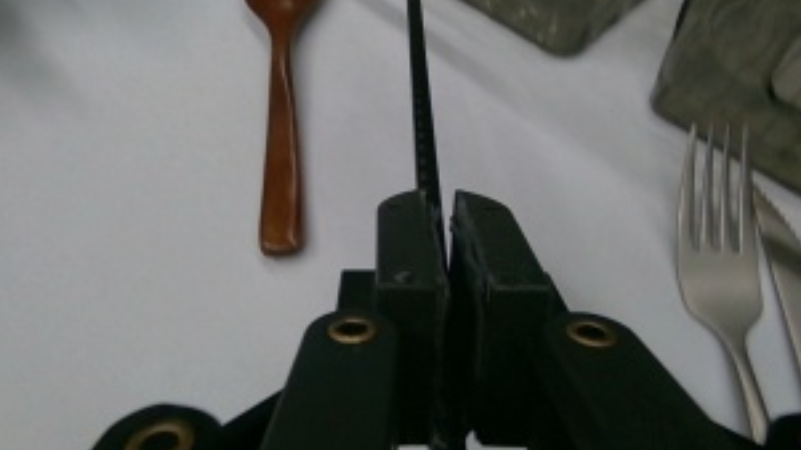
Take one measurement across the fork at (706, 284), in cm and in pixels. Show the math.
True size: about 2.4 cm
Endpoints: (678, 287), (758, 281)
Apparent size = sqrt((758 - 678)^2 + (287 - 281)^2) = 80 px
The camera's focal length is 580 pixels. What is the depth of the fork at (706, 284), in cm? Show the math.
Depth = focal length * true size / apparent size = 580 * 2.4 / 80 = 17.4 cm
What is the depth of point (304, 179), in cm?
22.2
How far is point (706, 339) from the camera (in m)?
0.170
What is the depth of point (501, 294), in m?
0.072
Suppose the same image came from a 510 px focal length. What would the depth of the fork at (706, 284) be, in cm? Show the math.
Depth = focal length * true size / apparent size = 510 * 2.4 / 80 = 15.3 cm
